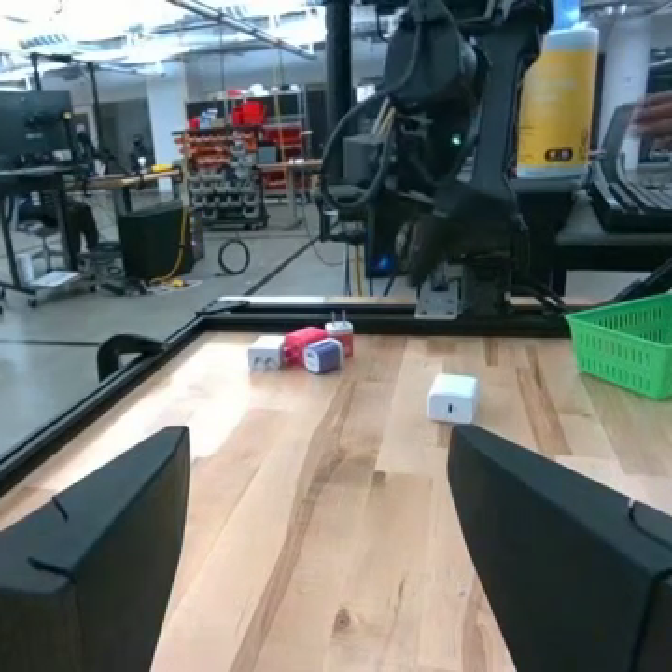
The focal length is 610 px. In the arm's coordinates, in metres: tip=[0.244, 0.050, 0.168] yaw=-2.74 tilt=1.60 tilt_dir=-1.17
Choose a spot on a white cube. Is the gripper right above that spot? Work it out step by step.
White cube: at (456, 389)
Where the gripper would land: below the image
Offset right in the image ≈ 0.134 m
Offset up in the image ≈ 0.385 m
Image right, in the arm's axes = (cos(yaw), sin(yaw)) = (cos(-2.74), sin(-2.74)) = (-0.920, -0.391)
Image up, in the arm's axes = (-sin(yaw), cos(yaw)) = (0.391, -0.920)
Move = offset right * image right + offset up * image up = 0.134 * (-0.920, -0.391) + 0.385 * (0.391, -0.920) = (0.027, -0.407) m
New position = tip + move = (0.244, 0.050) + (0.027, -0.407) = (0.271, -0.357) m
Distance to move = sqrt(0.027^2 + (-0.407)^2) = 0.408 m
Lined up (within 0.02 m)? 0.408 >= 0.02, so no
